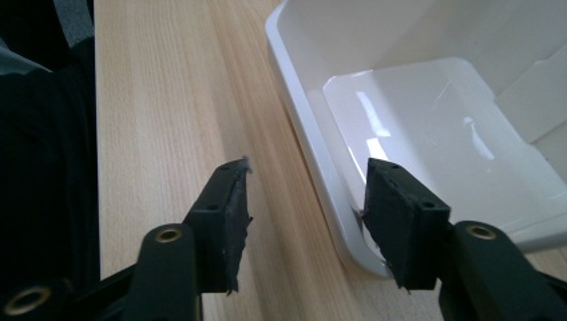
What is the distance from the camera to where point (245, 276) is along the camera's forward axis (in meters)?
0.139

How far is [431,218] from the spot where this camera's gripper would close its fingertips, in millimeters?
51

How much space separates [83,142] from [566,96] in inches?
12.53

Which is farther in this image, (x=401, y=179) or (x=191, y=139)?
(x=191, y=139)

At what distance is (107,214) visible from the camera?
0.484ft

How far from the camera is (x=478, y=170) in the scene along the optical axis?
0.179 meters

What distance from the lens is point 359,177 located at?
17.0 centimetres

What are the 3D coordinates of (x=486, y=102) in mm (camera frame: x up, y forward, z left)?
(41, 205, -144)

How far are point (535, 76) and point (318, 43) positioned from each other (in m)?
0.138

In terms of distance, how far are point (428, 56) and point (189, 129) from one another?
178 mm

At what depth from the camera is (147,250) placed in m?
0.063

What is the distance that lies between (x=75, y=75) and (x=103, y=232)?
181mm

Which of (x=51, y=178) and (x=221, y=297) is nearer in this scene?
(x=221, y=297)

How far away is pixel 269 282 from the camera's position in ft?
0.456

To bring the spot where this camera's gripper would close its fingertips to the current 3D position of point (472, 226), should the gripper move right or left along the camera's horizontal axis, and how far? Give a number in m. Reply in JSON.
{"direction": "right", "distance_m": 0.036}

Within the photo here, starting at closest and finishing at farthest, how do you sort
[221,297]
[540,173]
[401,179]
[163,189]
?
[401,179]
[221,297]
[163,189]
[540,173]

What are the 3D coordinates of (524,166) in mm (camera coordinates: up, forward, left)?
(-4, 183, -154)

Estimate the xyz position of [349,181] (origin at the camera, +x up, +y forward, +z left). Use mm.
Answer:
(-12, 168, -38)

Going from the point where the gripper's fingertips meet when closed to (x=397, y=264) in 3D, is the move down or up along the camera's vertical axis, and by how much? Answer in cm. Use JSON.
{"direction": "down", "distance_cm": 2.1}

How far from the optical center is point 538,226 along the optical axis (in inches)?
6.48

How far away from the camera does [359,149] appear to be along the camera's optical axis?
17.9 cm

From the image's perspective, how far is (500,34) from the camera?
0.195 meters

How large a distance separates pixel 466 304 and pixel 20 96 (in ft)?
1.003

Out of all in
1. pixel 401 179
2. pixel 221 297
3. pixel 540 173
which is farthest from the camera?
pixel 540 173

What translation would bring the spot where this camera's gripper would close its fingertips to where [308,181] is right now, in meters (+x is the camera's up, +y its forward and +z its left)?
(-0.005, 0.054, -0.006)

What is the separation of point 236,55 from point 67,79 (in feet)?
0.512

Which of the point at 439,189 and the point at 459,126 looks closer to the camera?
the point at 439,189
